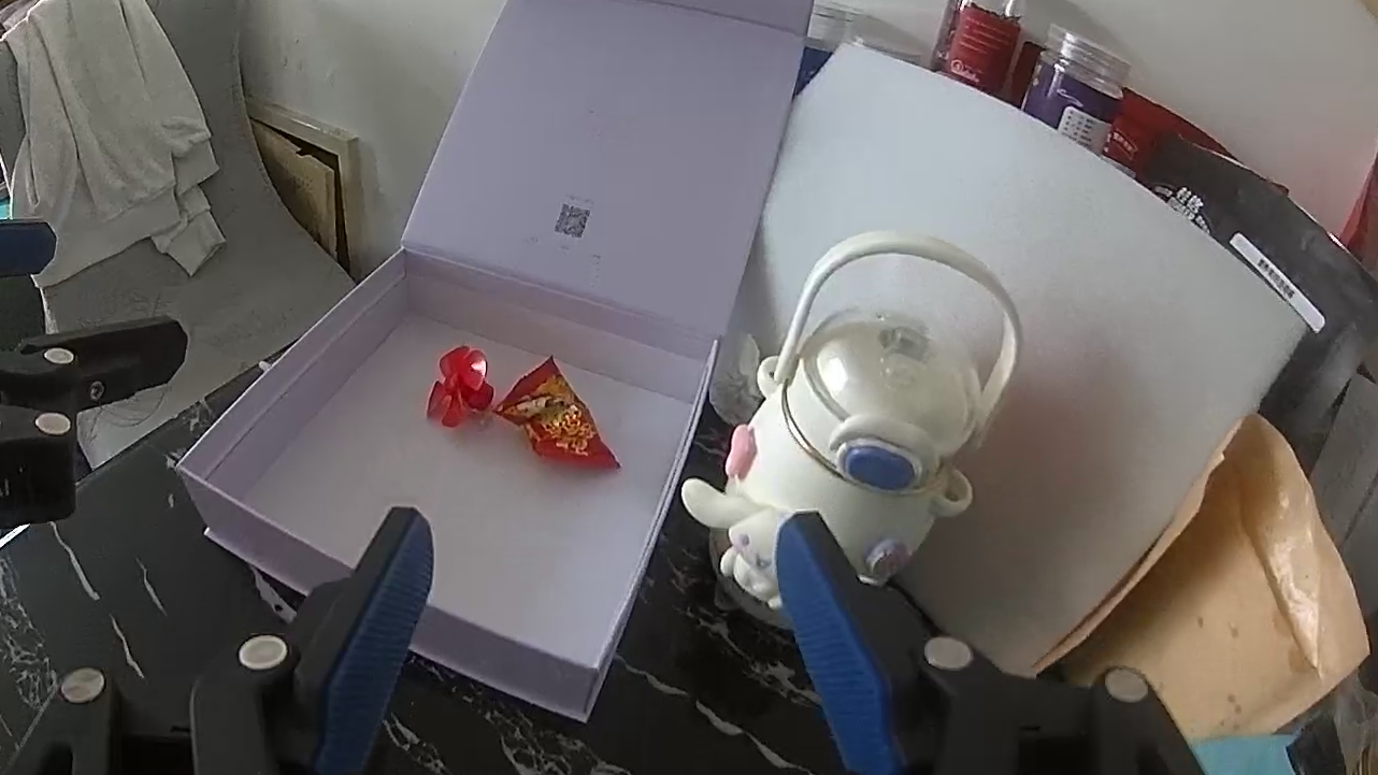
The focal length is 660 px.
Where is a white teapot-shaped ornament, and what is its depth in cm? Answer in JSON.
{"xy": [865, 414], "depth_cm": 22.1}
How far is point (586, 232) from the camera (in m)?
0.414
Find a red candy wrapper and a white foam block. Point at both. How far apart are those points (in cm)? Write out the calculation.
Red candy wrapper: at (543, 404), depth: about 37.3 cm
White foam block: at (1152, 341), depth: about 21.5 cm
Difference across the image: about 27.6 cm
Depth difference = 37.3 - 21.5 = 15.8 cm
Total distance = sqrt(difference across the image^2 + depth difference^2) = sqrt(27.6^2 + 15.8^2) = 31.8 cm
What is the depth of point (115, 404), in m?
0.688
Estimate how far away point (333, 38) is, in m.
0.849
